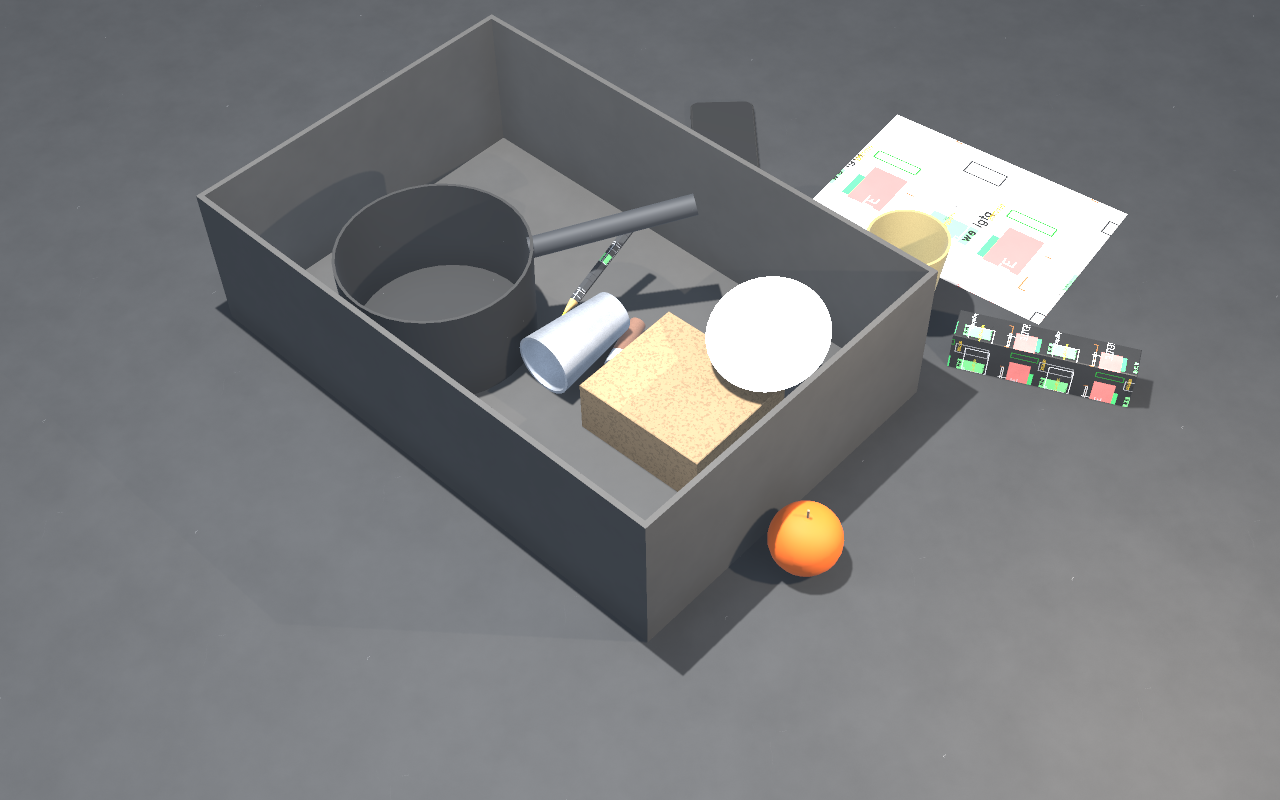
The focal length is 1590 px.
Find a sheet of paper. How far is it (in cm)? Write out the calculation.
Location: (983, 212)
Opposite edges: (852, 160), (1082, 269)
Size in pixels = √((1082 − 852)² + (269 − 160)²) = 255 px
True size ≈ 29.2 cm
Distance = focal length × true size ÷ size in pixels = 1590 × 29.2 ÷ 255 = 182.1 cm
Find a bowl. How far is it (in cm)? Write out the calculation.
Location: (768, 334)
Opposite edges: (706, 334), (831, 334)
Size in pixels = 831 − 706 = 125 px
True size ≈ 12.0 cm
Distance = focal length × true size ÷ size in pixels = 1590 × 12.0 ÷ 125 = 152.6 cm
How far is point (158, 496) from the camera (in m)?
1.531
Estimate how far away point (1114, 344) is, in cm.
157.9
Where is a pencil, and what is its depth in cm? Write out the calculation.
Location: (596, 271)
Opposite edges: (563, 314), (625, 234)
Size in pixels = √((625 − 563)² + (314 − 234)²) = 101 px
True size ≈ 10.5 cm
Distance = focal length × true size ÷ size in pixels = 1590 × 10.5 ÷ 101 = 165.3 cm
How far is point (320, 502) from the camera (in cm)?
152.4
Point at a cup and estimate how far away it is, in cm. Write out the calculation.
Location: (574, 341)
Opposite edges: (532, 375), (613, 296)
Size in pixels = √((613 − 532)² + (375 − 296)²) = 113 px
True size ≈ 11.5 cm
Distance = focal length × true size ÷ size in pixels = 1590 × 11.5 ÷ 113 = 161.8 cm
